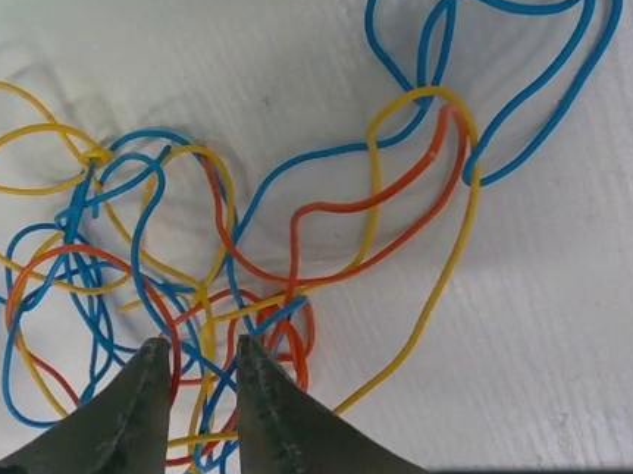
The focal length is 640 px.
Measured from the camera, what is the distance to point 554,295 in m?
0.175

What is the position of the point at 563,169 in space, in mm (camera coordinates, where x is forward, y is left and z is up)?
(162, -57, 16)

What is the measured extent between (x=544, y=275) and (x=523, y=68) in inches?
2.07

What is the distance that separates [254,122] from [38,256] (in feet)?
0.312

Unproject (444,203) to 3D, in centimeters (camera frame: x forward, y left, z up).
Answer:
(17.2, -3.2, 0.8)

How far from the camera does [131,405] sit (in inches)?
3.69

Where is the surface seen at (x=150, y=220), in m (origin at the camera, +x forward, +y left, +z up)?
(0.198, 0.053, 0.005)

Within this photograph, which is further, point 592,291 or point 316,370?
point 316,370

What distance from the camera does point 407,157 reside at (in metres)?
0.170

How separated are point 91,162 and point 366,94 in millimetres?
88

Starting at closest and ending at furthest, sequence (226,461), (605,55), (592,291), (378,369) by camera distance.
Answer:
1. (605,55)
2. (592,291)
3. (378,369)
4. (226,461)

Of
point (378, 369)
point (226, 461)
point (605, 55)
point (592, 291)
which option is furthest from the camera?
point (226, 461)

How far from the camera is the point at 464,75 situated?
0.160m

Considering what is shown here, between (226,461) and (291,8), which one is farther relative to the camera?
(226,461)

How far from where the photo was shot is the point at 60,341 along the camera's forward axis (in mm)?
229

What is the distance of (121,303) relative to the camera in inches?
8.40

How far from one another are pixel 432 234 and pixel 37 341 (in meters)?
0.156

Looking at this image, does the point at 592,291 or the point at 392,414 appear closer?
the point at 592,291

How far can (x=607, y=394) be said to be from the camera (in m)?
0.182

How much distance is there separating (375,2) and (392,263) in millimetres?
68

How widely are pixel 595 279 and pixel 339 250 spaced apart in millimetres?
64

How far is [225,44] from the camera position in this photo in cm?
17.1

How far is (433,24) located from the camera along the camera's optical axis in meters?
0.157
